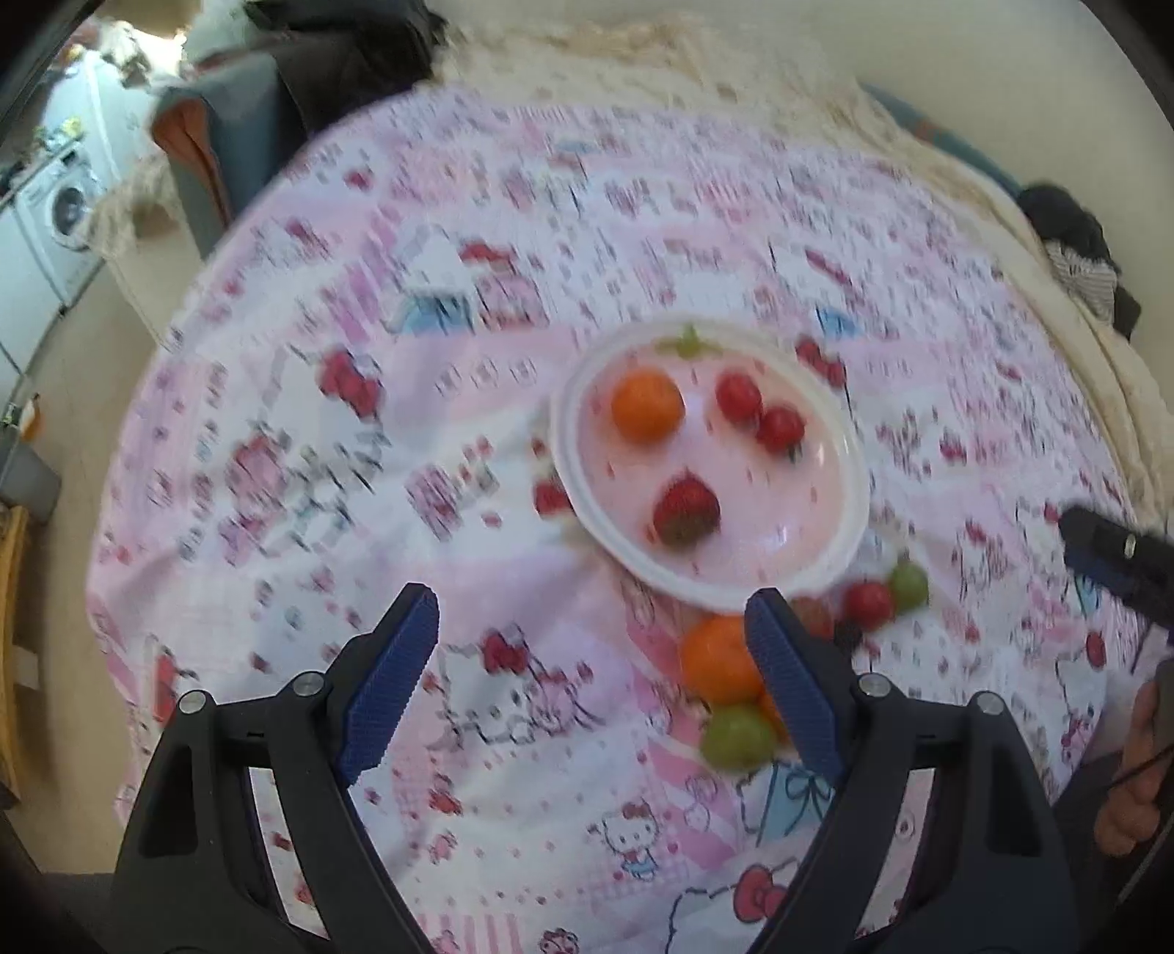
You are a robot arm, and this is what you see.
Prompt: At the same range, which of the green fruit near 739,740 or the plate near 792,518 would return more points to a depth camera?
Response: the plate

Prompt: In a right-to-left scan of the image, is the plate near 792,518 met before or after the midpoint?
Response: before

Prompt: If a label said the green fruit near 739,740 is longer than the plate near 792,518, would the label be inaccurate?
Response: yes

